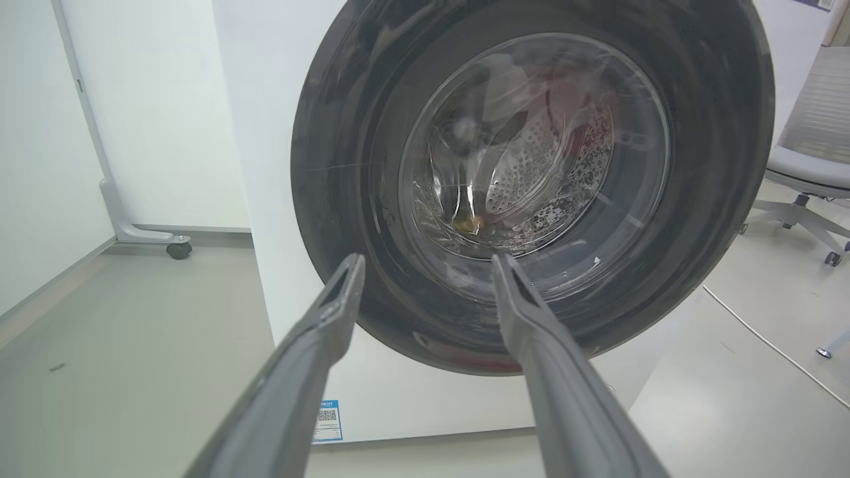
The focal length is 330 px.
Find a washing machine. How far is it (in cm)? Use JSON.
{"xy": [425, 265], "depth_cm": 39.2}
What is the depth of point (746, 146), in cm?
32.7
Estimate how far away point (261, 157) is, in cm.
31.6
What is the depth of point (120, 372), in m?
0.63
